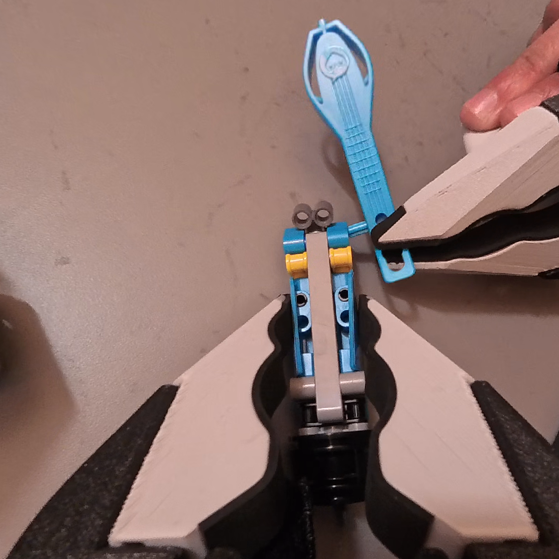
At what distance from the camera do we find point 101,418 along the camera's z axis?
0.133 meters

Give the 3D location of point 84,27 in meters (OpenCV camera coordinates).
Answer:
(-0.077, -0.100, 0.196)

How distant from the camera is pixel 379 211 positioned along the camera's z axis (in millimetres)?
150

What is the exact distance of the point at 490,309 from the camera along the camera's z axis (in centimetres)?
17.0

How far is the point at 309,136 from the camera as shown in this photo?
0.193 m

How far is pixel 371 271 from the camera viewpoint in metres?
0.169

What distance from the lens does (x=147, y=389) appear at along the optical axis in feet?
0.455

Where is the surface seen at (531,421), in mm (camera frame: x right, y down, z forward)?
(107, 61, 151)

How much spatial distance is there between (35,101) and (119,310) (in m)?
0.089

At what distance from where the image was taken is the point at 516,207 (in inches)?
5.07

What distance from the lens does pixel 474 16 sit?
24.6 cm

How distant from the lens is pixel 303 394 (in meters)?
0.122

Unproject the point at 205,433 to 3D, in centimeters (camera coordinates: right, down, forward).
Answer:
(-1.5, 3.1, 7.9)
